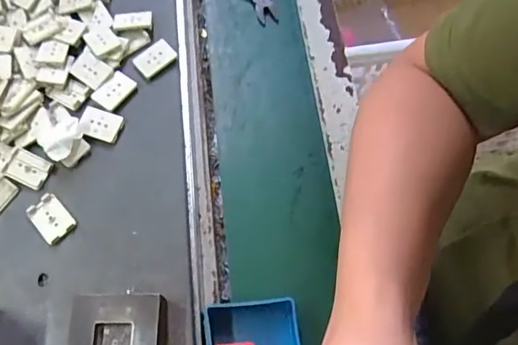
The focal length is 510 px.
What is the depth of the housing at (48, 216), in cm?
42.9
